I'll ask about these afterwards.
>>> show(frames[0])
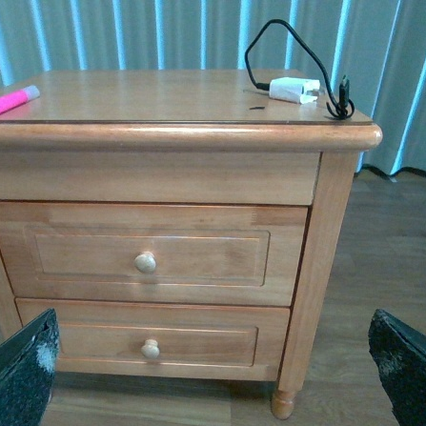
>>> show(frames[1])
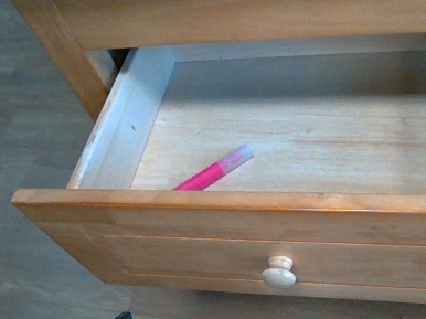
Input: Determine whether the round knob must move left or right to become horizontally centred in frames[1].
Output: Left.
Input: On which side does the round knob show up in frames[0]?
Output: Left.
